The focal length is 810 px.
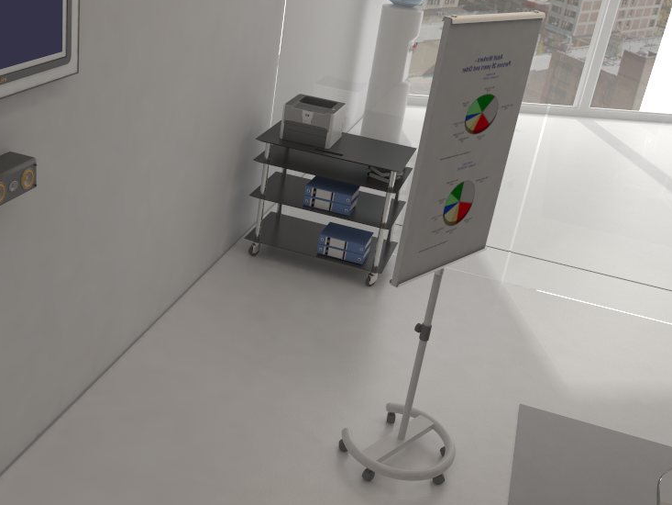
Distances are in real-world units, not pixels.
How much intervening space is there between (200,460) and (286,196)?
2287 mm

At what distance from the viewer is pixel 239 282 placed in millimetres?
5299

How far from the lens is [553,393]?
184 inches

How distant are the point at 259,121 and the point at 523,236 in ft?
6.58

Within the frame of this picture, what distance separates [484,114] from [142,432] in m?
2.12

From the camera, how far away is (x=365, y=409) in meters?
4.26

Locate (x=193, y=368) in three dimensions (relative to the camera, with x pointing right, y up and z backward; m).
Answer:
(-0.76, -0.62, -4.34)

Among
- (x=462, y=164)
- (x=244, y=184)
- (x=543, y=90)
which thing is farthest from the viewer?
(x=244, y=184)

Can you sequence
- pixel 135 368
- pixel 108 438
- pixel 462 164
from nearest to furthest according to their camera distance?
pixel 462 164 → pixel 108 438 → pixel 135 368

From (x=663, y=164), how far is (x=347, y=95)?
83.0 inches

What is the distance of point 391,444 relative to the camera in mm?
3856

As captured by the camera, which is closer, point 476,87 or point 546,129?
point 476,87

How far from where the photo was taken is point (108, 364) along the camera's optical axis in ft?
13.9

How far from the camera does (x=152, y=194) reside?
4.23 meters

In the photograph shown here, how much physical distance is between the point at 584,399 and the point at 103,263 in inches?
108

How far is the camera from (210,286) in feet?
17.0

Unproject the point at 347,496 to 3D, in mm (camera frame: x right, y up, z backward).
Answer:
(52, -1085, -3649)

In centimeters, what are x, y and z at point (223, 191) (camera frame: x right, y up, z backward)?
(-74, 40, -531)

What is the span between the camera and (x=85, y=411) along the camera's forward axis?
387 cm

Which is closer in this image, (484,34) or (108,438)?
(484,34)

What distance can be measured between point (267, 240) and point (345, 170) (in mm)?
735

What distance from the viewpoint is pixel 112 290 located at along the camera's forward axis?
4.04 metres

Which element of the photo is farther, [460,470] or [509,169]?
[509,169]
